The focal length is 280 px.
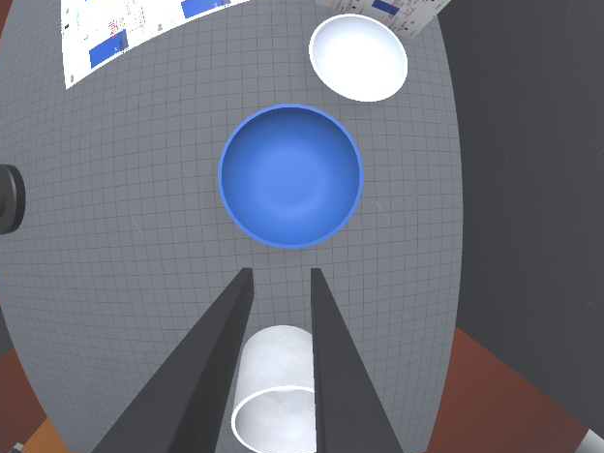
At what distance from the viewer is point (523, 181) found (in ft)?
1.573

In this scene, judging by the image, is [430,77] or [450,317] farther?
[450,317]

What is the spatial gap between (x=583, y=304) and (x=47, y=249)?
82.5 centimetres

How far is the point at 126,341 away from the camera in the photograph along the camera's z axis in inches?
10.44

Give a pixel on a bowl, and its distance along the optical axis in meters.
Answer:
(290, 175), 0.259 meters

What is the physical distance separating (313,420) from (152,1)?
47.9cm

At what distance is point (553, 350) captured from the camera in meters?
0.379

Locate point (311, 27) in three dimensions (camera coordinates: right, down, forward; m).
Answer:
(0.010, -0.206, 0.245)

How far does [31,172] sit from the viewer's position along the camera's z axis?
0.229 m

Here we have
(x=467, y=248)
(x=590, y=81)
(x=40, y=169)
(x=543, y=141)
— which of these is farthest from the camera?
(x=467, y=248)

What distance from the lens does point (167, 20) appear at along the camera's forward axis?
0.227 m

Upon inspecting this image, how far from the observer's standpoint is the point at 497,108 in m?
0.521

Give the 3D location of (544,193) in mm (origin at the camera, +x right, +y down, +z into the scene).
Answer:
(486, -66, 421)

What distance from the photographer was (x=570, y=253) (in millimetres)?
360

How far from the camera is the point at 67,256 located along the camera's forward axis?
247mm

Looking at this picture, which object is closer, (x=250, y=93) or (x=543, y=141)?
(x=250, y=93)

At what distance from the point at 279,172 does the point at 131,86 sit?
186mm

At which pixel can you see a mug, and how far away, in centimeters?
(282,409), 25.4 centimeters

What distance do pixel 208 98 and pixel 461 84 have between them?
71.2 cm
